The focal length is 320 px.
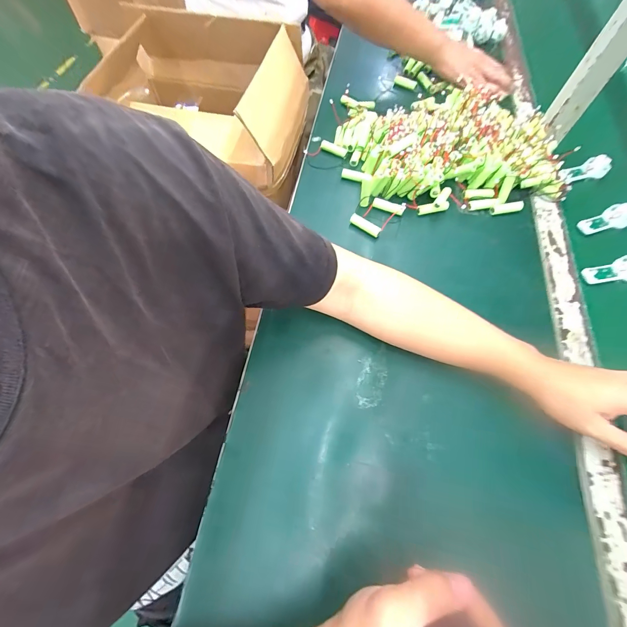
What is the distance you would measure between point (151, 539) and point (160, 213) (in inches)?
11.91

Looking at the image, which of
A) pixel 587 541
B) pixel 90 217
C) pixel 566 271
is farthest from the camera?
pixel 566 271

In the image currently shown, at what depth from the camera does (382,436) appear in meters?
0.36

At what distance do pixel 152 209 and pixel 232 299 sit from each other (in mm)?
112

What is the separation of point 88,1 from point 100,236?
1.81 meters

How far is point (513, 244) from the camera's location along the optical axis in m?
0.50

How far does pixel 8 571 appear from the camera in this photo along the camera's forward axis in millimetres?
189

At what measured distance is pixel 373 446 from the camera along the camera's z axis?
0.36 m

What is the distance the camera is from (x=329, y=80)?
0.86 metres

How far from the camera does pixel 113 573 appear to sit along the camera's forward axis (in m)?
0.26

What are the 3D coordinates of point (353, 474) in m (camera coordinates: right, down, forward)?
(0.043, 0.174, 0.340)

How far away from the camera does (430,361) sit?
40.1cm

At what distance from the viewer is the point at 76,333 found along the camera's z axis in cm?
18.5

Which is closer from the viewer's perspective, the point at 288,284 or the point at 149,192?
the point at 149,192

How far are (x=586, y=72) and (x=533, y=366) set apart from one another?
19.58 inches

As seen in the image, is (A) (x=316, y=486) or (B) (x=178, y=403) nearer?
(B) (x=178, y=403)

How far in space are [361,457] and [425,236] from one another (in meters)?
0.35

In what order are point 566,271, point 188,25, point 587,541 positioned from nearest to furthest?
point 587,541
point 566,271
point 188,25

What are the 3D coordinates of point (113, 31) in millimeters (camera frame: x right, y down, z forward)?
(-802, -1130, 1262)

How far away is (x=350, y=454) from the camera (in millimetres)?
350

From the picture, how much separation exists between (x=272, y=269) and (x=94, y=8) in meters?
1.75

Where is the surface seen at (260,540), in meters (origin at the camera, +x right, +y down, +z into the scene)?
(-0.053, 0.228, 0.317)

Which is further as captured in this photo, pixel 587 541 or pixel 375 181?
pixel 375 181
